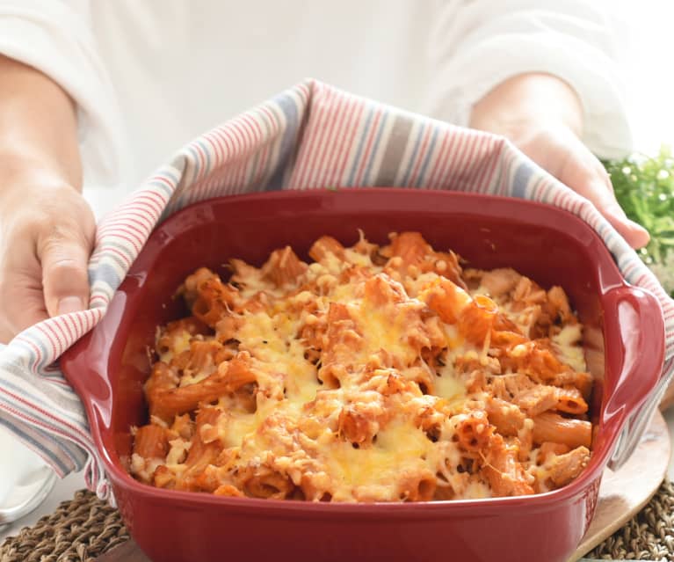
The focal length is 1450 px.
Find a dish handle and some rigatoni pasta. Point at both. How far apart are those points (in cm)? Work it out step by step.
Dish handle: pixel (633, 365), depth ≈ 65.4 cm
Rigatoni pasta: pixel (365, 380), depth ≈ 66.3 cm
Offset in the image plane ≈ 12.1 cm
Depth offset = 66.3 - 65.4 = 0.9 cm
Total distance = √(offset in the image plane² + depth offset²) = √(12.1² + 0.9²) = 12.1 cm
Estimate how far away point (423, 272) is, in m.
0.747
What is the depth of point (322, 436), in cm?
63.5
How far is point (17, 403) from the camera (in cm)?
63.3
